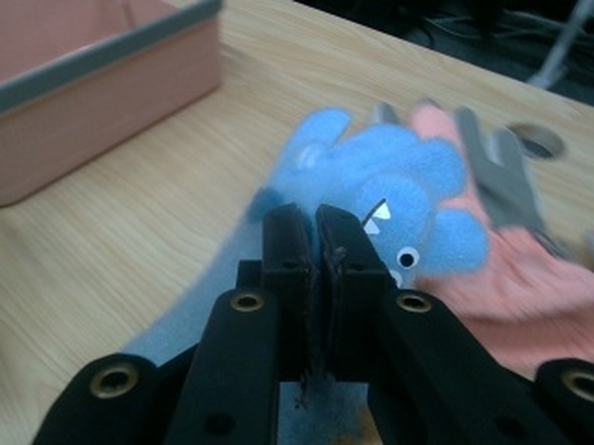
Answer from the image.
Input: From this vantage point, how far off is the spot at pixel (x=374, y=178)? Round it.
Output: I'd estimate 0.11 meters.
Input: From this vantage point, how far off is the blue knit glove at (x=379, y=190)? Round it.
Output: I'd estimate 0.10 meters.
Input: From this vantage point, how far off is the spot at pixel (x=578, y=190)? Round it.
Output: I'd estimate 0.32 meters.
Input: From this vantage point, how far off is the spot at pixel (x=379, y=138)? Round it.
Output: I'd estimate 0.12 meters.
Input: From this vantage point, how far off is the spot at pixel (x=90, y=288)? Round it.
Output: I'd estimate 0.25 meters.
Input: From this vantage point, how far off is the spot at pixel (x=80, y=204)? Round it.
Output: I'd estimate 0.29 meters.
